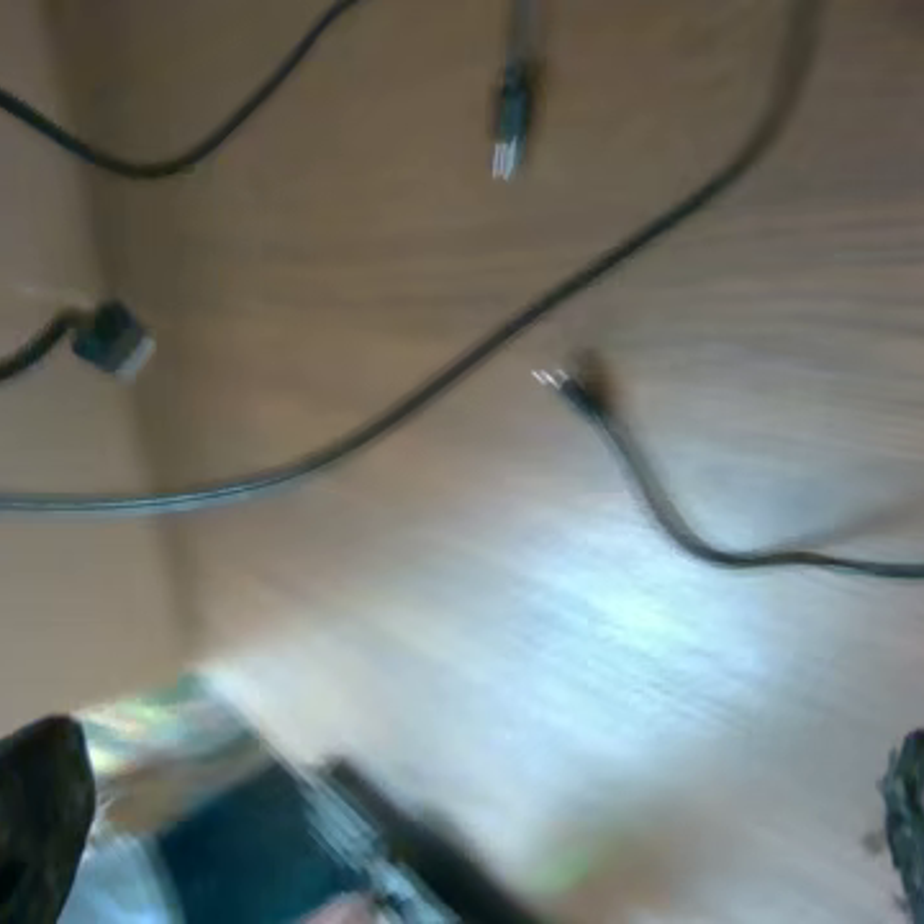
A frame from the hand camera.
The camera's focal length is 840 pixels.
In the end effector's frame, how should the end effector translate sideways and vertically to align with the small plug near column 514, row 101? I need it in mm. 4 right / 65 up
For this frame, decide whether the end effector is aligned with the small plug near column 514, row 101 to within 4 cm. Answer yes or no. no
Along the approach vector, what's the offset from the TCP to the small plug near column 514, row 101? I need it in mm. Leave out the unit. 240
